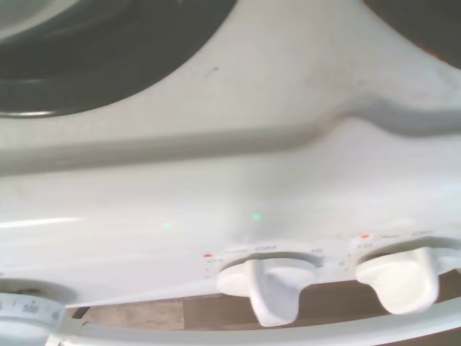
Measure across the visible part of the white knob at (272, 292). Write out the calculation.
Real span ≈ 4.0 cm
Edge pixels: (222, 292), (300, 292)
Span in pixels = 300 − 222 = 78 px
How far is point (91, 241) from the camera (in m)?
0.17
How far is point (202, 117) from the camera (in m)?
0.17
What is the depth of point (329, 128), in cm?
16.4
